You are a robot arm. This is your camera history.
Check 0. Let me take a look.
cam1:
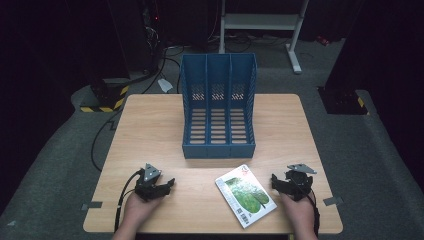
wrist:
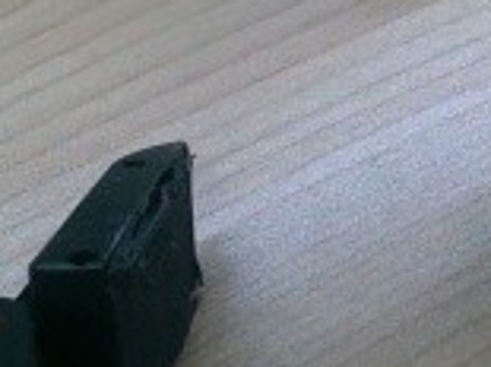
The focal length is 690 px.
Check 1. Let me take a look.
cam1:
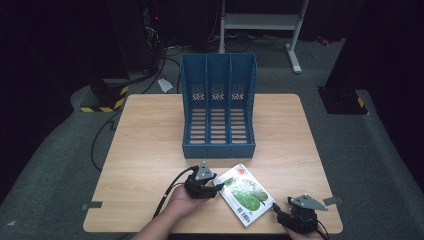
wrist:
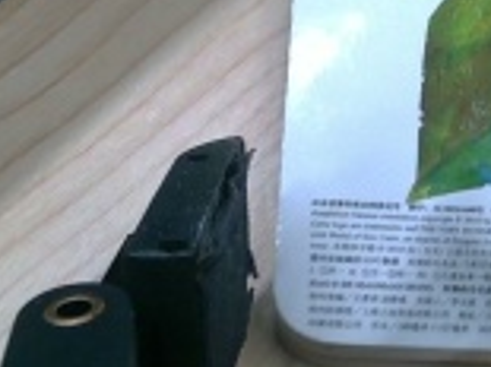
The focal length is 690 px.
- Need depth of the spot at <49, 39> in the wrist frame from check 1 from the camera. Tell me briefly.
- About 14.8 cm.
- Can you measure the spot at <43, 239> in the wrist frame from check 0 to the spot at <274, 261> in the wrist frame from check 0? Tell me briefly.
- Straight line: 3.8 cm.
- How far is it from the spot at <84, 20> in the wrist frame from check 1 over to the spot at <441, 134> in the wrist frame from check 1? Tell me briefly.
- 8.1 cm
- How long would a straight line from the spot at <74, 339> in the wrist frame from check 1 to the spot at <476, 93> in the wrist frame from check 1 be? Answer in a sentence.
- My estimate is 9.0 cm.
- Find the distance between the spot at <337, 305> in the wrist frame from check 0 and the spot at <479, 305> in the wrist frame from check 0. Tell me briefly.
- Just about 2.2 cm.
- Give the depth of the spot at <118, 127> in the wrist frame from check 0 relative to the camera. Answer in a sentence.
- That's 12.5 cm.
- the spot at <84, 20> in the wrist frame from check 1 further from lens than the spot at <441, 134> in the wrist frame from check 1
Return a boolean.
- True
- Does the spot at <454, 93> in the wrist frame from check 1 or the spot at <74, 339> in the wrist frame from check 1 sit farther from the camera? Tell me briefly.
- the spot at <454, 93> in the wrist frame from check 1
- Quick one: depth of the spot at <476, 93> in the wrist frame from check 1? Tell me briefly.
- Maybe 12.5 cm.
